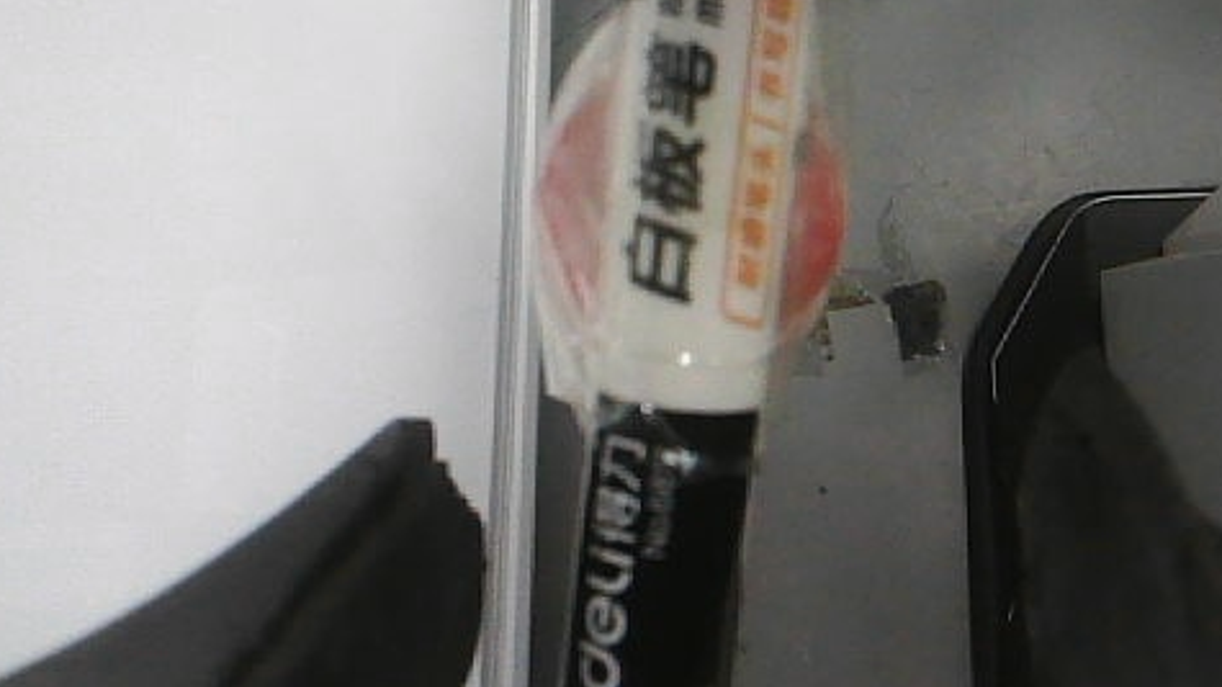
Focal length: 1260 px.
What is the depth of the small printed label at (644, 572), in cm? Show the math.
Physical size ≈ 1.3 cm
Edge pixels: (577, 566), (733, 582)
Size in pixels = √((733 - 577)² + (582 - 566)²) = 157 px
Depth = focal length × physical size / size in pixels = 1260 × 1.3 / 157 = 10.4 cm
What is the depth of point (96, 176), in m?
0.318
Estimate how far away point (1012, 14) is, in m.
1.142
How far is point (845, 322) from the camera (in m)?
1.086
